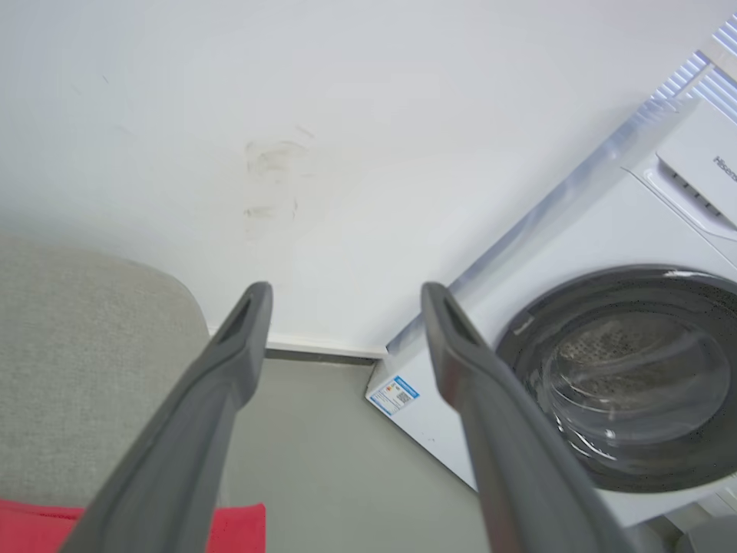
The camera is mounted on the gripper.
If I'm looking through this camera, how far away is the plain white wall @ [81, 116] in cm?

39.2

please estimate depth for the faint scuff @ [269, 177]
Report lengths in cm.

53.6

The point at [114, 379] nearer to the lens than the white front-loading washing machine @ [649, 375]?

yep

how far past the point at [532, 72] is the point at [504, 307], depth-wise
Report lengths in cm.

16.8

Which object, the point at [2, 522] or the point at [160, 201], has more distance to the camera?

point at [160, 201]

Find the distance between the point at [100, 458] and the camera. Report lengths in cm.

23.7

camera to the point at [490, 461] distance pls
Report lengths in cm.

6.9

